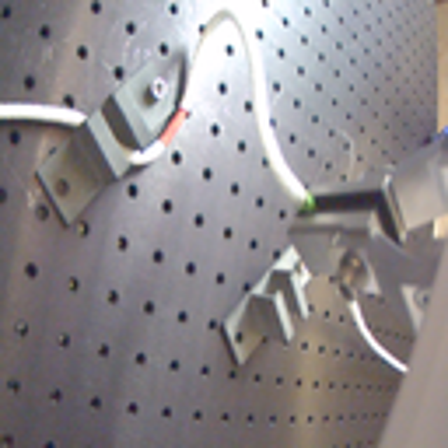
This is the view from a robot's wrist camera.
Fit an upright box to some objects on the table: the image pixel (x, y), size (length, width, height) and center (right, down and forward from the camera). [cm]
gray metal bracket: [134, 117]; [11.2, 3.0, 2.6]; [-5.6, -4.4, 20.6] cm
gray metal bracket: [271, 306]; [8.7, 4.2, 3.0]; [4.3, 5.0, 27.5] cm

